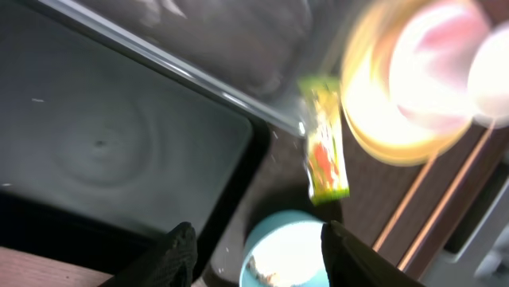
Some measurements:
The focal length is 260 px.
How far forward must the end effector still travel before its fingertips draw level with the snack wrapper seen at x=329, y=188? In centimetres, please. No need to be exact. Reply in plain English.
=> It's 17 cm.
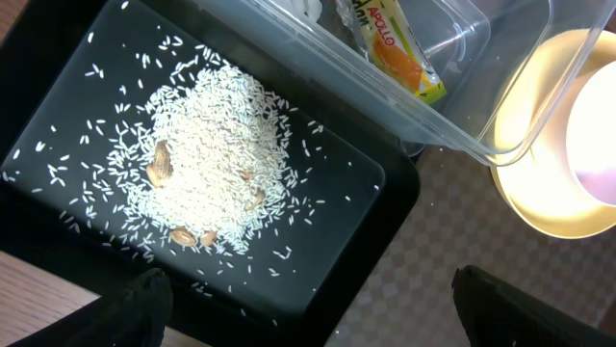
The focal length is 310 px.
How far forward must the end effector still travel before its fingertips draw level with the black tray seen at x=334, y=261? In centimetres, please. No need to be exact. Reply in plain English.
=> It's 14 cm.
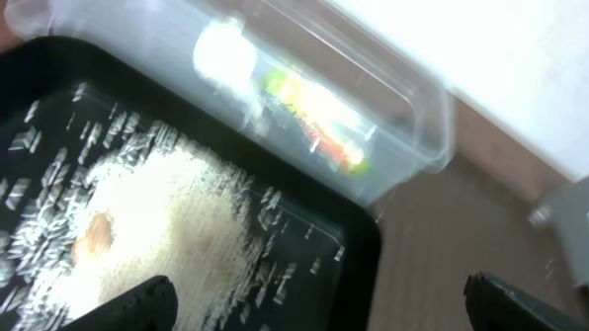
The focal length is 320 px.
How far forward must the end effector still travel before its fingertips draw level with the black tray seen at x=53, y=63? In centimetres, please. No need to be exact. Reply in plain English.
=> It's 16 cm.
